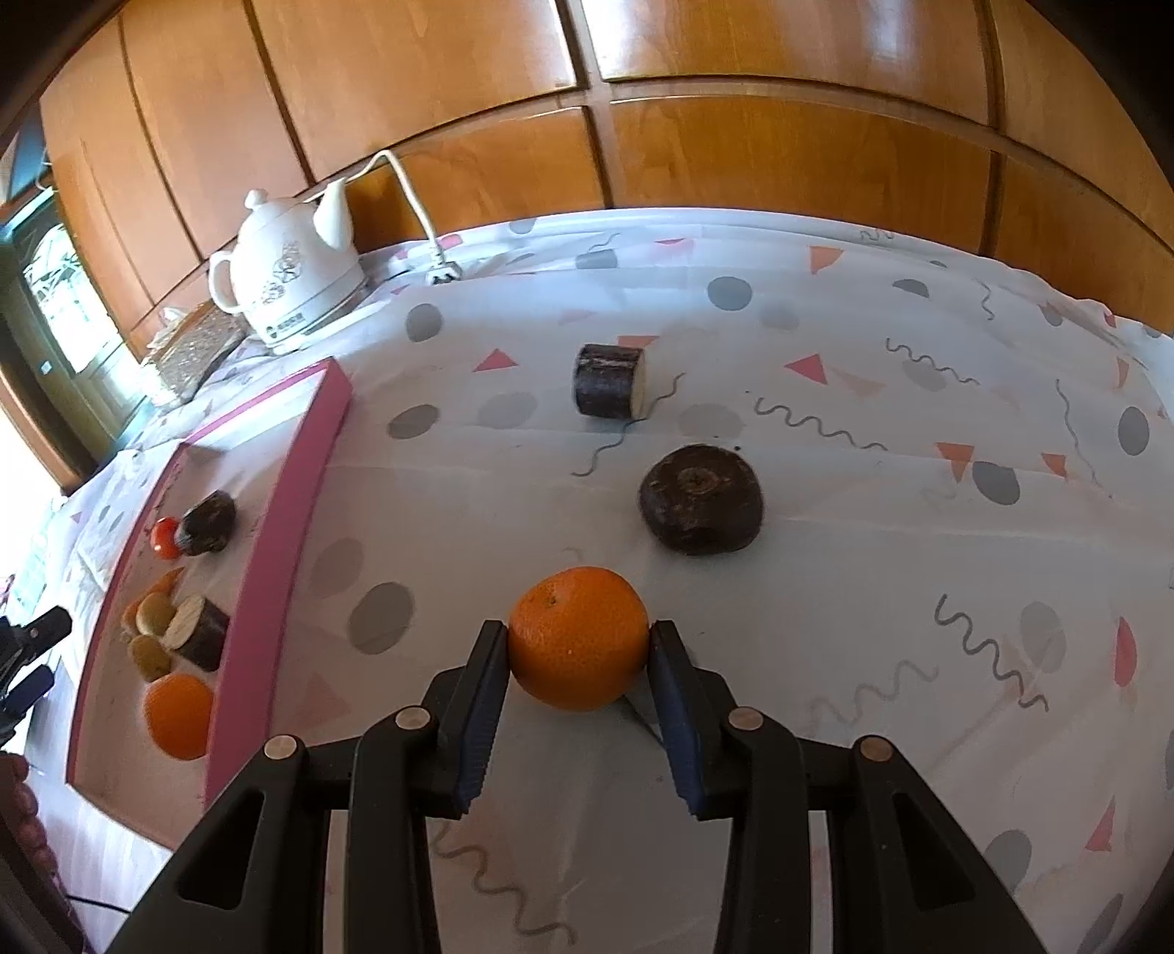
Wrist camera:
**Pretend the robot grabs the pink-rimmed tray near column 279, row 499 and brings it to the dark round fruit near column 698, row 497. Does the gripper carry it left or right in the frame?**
right

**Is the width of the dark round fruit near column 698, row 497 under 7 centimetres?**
yes

